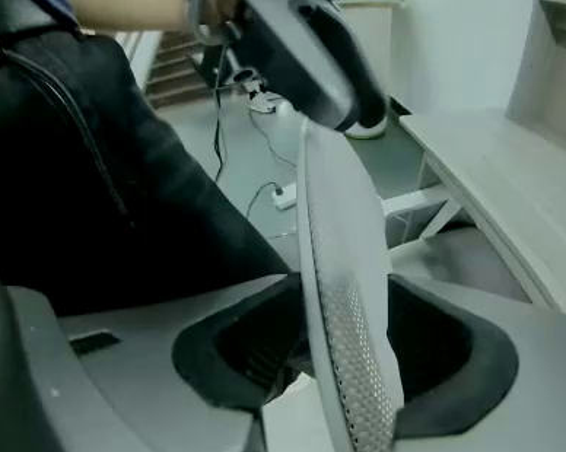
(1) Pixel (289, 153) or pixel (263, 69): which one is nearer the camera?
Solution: pixel (263, 69)
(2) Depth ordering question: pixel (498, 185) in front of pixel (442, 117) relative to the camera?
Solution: yep
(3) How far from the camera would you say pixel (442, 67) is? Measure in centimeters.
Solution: 64.7 cm
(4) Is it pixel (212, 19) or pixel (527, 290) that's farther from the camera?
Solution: pixel (527, 290)
